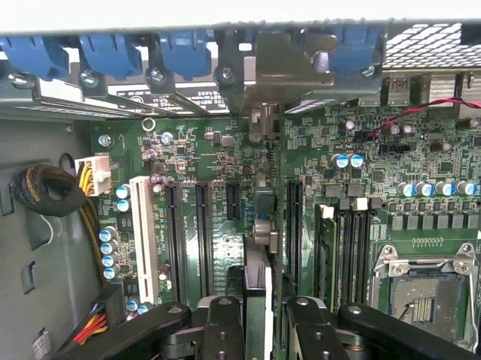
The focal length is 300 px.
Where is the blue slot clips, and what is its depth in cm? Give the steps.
Location: (113, 53)
Endpoints: (85, 58), (140, 55)
Size in pixels = sqrt((140 - 85)**2 + (58 - 55)**2) = 55 px
True size ~ 1.3 cm
Depth = focal length * true size / size in pixels = 300 * 1.3 / 55 = 7.1 cm
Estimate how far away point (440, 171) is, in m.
0.199
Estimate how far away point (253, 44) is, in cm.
8.4
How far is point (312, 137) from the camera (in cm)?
19.6
